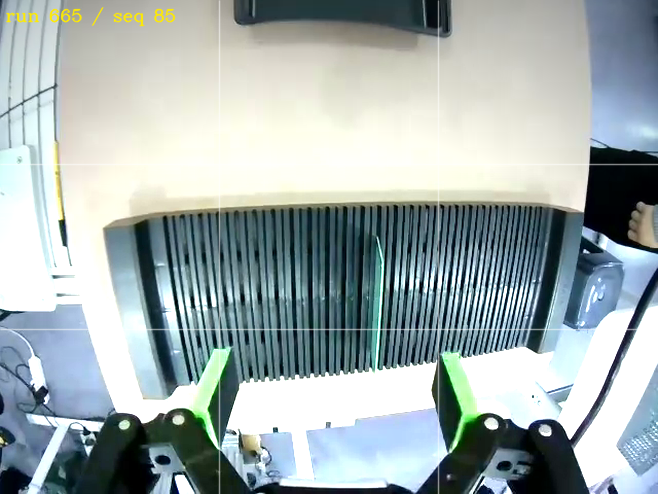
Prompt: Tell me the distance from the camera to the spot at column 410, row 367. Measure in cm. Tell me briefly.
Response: 41.6 cm or so.

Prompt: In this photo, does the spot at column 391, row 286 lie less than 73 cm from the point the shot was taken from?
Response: yes

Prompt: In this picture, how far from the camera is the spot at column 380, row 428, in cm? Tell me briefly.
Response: Depth: 162.7 cm.

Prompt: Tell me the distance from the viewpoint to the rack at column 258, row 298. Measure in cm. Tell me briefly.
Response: It's about 33.7 cm away.

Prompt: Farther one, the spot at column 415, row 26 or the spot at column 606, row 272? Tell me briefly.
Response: Farther: the spot at column 606, row 272

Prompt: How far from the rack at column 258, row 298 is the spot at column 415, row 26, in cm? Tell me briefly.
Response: Roughly 28.9 cm in a straight line.

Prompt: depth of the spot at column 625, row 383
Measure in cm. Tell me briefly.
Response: That's 56.8 cm.

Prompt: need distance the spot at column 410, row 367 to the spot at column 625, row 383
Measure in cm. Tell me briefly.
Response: About 57.5 cm apart.

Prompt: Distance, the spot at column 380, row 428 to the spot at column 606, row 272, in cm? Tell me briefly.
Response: Straight line: 121.5 cm.

